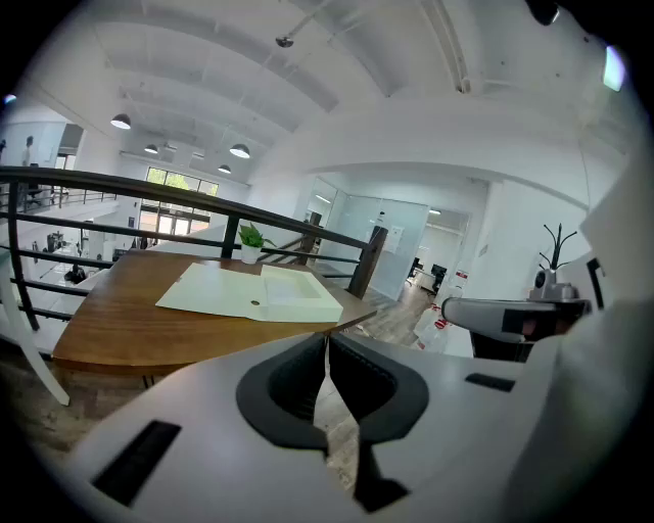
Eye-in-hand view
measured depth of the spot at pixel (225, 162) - 4.55 metres
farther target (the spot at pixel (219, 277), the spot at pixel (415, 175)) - the spot at pixel (415, 175)
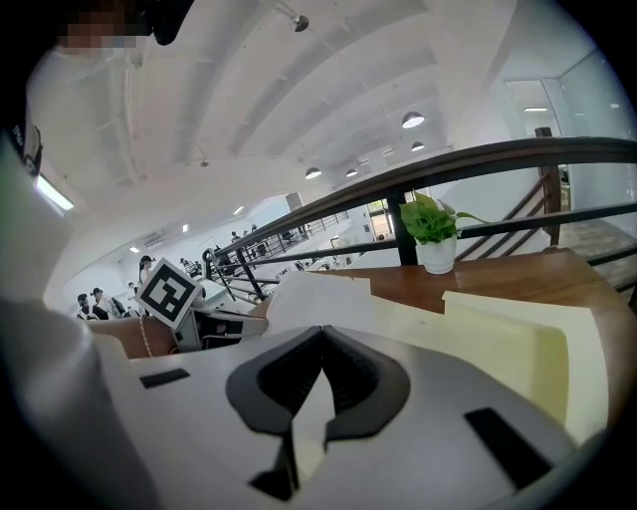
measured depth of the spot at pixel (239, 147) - 3.43 metres
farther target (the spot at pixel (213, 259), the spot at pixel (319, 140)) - the spot at pixel (319, 140)
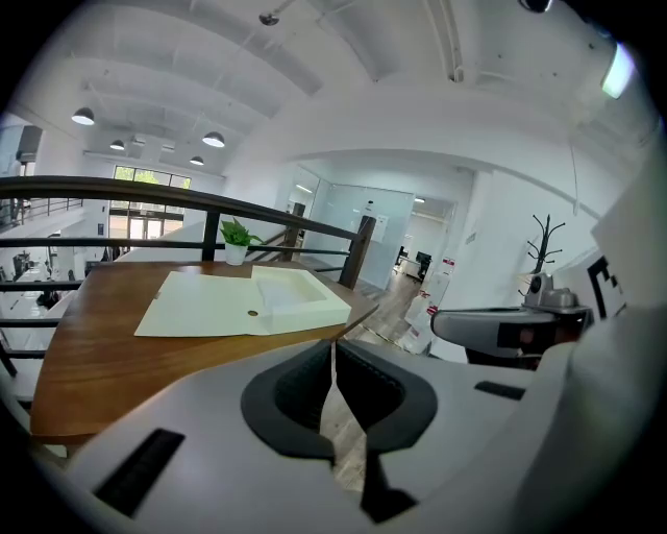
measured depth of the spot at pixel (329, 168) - 4.06 metres
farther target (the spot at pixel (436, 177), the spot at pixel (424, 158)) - the spot at pixel (436, 177)
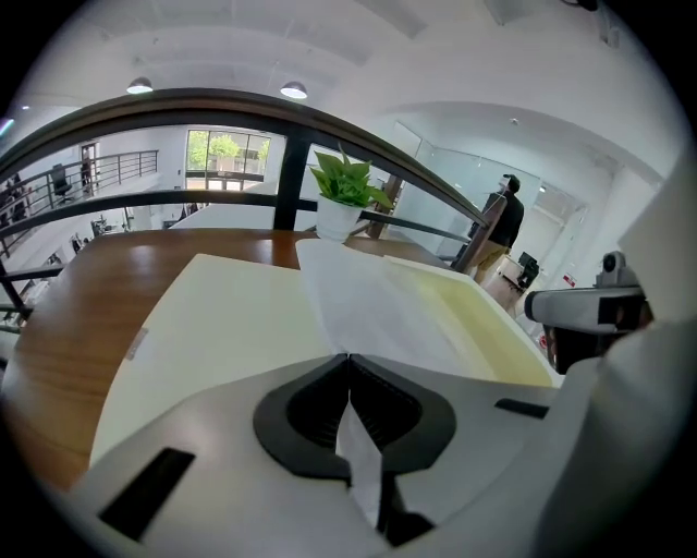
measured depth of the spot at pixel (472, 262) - 1.33 metres
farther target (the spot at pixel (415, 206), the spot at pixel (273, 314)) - the spot at pixel (415, 206)
